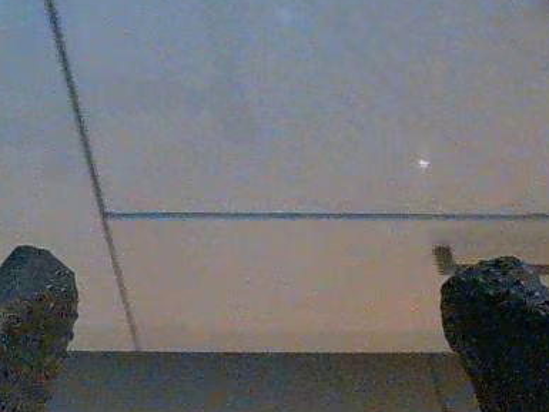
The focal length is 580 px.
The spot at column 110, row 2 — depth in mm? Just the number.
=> 377
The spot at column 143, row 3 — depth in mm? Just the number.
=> 379
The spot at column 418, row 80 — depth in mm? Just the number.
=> 433
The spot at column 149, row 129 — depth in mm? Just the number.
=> 454
